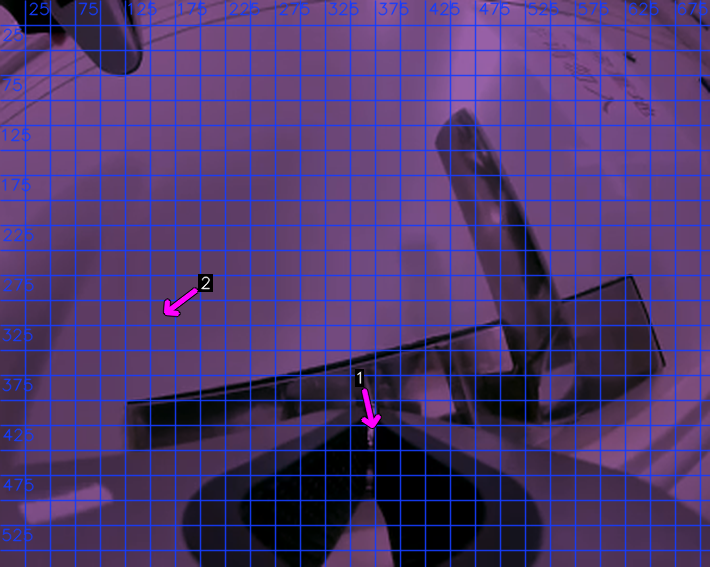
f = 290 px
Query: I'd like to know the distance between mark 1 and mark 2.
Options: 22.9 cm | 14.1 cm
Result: 14.1 cm
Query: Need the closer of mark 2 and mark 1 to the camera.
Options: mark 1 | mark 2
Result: mark 1
